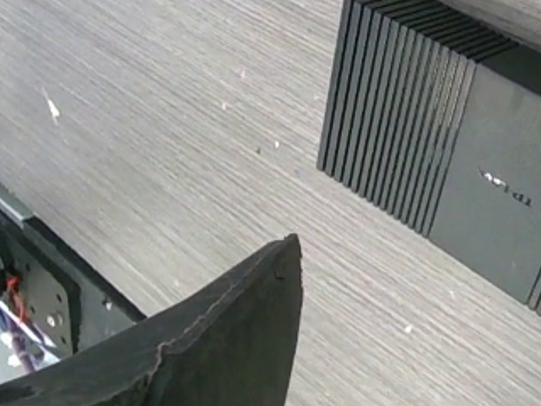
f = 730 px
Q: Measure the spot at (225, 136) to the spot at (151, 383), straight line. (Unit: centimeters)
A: Around 26.5 centimetres, point to point.
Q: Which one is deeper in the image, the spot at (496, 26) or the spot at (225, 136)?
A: That's the spot at (225, 136).
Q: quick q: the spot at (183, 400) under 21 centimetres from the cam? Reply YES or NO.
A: YES
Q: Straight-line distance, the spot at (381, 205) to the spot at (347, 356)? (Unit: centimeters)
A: It's about 11.4 centimetres.
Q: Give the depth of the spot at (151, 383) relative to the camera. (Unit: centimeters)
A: 8.4 centimetres from the camera.
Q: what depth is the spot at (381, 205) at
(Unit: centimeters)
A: Looks like 24.2 centimetres.
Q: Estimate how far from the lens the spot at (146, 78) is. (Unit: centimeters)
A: It's roughly 37.7 centimetres from the lens.
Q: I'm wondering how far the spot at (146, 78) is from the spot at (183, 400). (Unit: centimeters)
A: About 30.4 centimetres.
